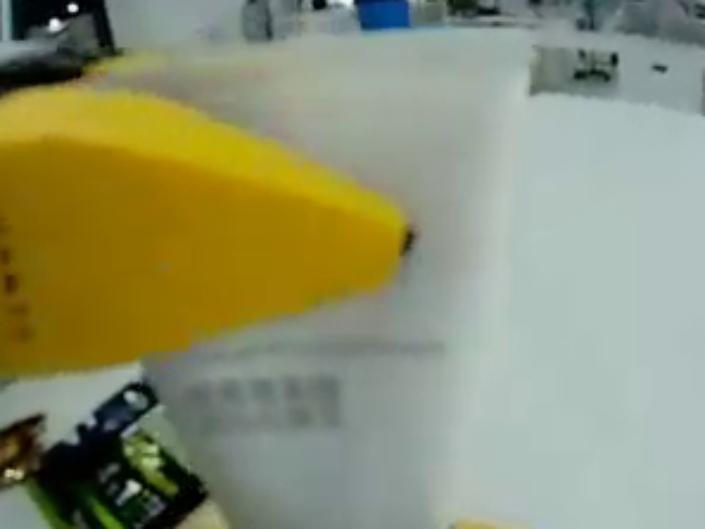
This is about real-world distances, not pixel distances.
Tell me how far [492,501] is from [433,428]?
0.16 metres

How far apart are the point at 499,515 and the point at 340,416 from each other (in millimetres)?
164

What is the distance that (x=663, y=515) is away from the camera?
166 millimetres

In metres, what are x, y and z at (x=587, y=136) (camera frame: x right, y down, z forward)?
(0.336, -0.190, 0.643)

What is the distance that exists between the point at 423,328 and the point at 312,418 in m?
0.02

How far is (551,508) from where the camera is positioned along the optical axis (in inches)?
7.28

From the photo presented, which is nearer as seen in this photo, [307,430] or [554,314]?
[307,430]

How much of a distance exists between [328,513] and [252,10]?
4.07m

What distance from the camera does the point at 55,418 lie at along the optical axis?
11.00 inches

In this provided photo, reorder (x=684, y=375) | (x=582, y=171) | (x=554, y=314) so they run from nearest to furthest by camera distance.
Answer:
(x=684, y=375) < (x=554, y=314) < (x=582, y=171)

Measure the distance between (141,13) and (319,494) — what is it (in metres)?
4.47

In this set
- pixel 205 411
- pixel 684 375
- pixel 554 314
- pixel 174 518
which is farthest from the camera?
pixel 554 314

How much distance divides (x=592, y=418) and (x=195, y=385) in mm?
225

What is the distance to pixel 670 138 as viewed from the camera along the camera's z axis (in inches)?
24.28

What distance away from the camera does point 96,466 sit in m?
0.24

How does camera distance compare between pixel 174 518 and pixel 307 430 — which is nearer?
pixel 307 430

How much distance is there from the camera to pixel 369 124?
0.164 feet

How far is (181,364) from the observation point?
0.06 meters

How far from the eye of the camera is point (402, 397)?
0.06 m

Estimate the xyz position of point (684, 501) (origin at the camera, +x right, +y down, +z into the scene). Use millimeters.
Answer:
(152, 103, 168)

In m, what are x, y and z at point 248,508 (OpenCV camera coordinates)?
(-0.018, 0.042, 0.077)

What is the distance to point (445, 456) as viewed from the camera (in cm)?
7.3

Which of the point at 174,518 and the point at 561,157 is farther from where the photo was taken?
the point at 561,157
